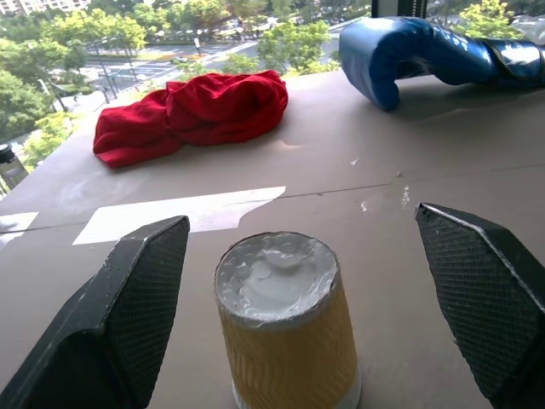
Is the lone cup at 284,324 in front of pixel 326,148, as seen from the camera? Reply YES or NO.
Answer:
YES
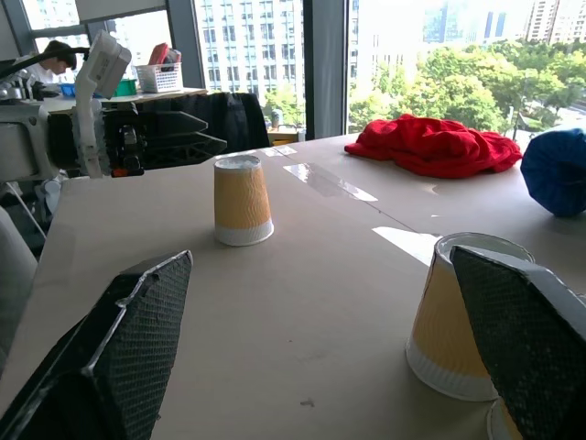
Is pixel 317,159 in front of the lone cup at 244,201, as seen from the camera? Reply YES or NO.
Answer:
NO
